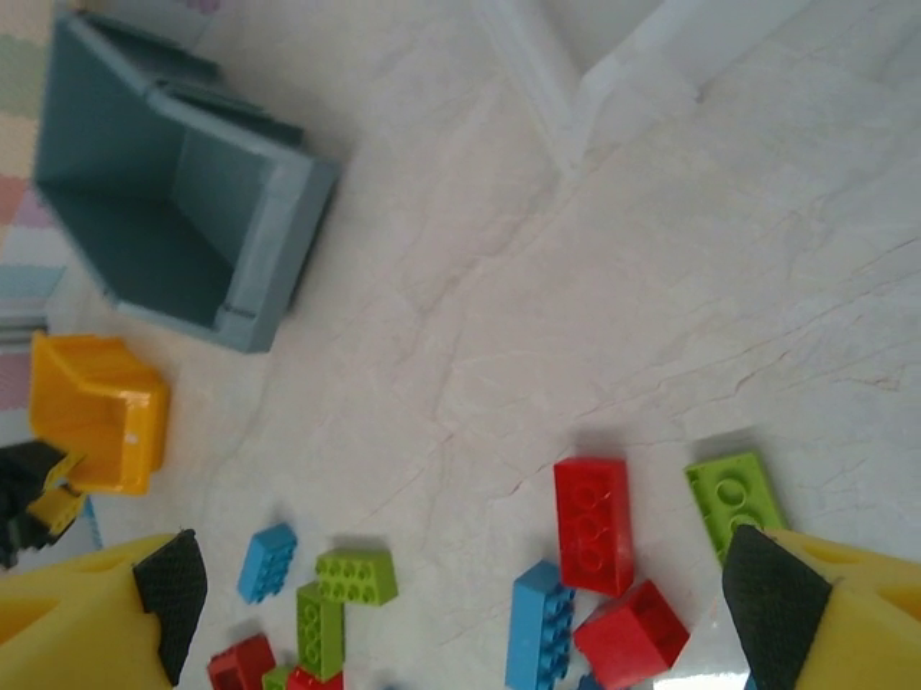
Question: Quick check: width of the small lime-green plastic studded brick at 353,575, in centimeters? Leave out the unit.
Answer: 3.5

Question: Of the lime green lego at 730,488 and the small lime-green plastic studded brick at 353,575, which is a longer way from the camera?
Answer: small lime-green plastic studded brick

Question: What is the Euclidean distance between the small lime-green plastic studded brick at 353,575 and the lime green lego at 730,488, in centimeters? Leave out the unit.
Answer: 26.3

